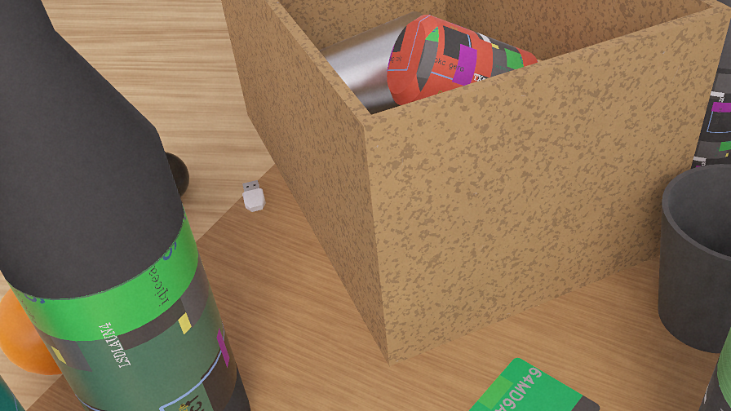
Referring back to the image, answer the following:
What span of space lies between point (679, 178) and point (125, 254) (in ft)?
0.96

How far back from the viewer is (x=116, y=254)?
269 millimetres

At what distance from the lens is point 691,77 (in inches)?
14.74

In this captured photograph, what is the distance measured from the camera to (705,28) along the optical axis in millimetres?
357

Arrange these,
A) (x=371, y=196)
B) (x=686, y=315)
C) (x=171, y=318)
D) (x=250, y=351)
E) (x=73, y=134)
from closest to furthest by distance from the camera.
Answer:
(x=73, y=134)
(x=171, y=318)
(x=371, y=196)
(x=686, y=315)
(x=250, y=351)

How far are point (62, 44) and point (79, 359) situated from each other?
0.13 m

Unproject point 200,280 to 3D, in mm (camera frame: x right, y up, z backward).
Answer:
(-74, -33, -321)

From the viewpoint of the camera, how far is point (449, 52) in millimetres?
451

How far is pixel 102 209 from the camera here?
256 millimetres

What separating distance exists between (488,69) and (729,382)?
0.853 feet

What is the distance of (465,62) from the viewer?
1.497 feet

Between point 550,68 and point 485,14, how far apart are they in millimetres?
263

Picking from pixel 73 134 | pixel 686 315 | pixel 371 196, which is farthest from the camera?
pixel 686 315

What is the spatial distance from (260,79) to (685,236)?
29.8 centimetres

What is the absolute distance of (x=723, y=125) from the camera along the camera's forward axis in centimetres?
47.6

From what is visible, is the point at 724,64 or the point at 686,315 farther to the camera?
the point at 724,64

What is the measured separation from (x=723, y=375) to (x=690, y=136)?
18.0 centimetres

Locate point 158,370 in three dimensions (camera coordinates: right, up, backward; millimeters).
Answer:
(-90, -72, -313)

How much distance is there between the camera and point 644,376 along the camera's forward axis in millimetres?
399

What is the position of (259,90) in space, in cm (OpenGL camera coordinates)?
(-7.8, 8.5, -53.1)

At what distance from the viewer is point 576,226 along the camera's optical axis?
0.41 meters

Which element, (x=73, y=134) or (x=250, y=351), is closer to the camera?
(x=73, y=134)
